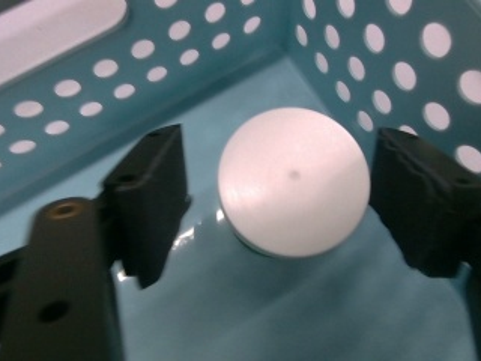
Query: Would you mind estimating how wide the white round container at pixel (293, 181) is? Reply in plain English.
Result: The width of the white round container at pixel (293, 181) is 3.9 centimeters.
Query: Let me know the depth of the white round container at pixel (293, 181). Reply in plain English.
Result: The white round container at pixel (293, 181) appears at a camera distance of 8.4 centimeters.
